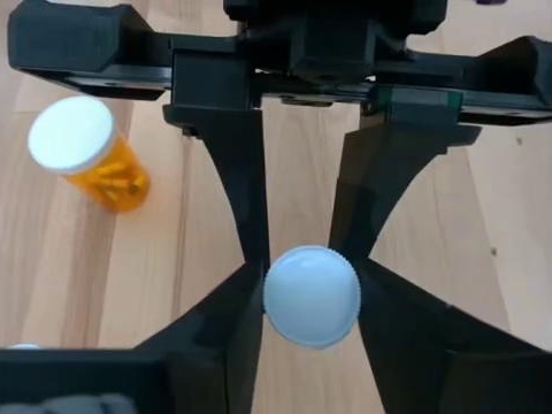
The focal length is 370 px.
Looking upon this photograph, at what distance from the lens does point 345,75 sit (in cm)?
10.4

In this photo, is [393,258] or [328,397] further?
[393,258]

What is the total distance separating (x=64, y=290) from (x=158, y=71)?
0.559ft

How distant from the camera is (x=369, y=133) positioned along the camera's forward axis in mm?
126

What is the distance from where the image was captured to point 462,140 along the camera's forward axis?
0.110 metres

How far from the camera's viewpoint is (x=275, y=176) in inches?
9.79

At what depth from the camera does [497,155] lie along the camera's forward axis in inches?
9.80

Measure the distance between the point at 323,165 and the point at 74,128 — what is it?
0.492ft

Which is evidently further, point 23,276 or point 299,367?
point 23,276

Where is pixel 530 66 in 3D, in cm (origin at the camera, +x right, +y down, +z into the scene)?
(7.2, -4.0, 10.5)

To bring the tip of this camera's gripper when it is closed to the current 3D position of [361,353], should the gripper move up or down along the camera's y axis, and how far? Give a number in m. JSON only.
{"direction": "down", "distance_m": 0.062}

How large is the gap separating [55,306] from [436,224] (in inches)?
9.33

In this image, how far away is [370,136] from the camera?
0.405ft

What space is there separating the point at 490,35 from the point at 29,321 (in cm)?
38.0

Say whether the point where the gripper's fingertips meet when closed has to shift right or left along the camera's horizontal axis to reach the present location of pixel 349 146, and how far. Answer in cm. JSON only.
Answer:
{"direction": "right", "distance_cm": 2.1}

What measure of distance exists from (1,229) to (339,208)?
22.6cm

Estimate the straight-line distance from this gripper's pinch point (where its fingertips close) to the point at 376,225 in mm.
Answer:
33

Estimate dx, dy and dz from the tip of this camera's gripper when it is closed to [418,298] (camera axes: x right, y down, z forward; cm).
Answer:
(2.1, 0.0, -3.1)

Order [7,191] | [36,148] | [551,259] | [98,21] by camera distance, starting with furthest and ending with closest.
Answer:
[7,191]
[551,259]
[36,148]
[98,21]

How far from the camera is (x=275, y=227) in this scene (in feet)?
0.770

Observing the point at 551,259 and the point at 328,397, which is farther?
the point at 551,259

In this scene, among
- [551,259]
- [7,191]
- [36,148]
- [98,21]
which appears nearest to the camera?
[98,21]

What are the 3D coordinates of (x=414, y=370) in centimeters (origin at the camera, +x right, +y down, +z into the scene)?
(2.6, 3.0, 6.9)

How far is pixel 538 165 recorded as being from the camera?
0.805 ft

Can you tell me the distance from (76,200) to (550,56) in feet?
0.842

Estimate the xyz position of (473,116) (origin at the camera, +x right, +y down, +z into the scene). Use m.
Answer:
(0.066, -0.030, 0.125)

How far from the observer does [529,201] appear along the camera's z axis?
0.236 meters
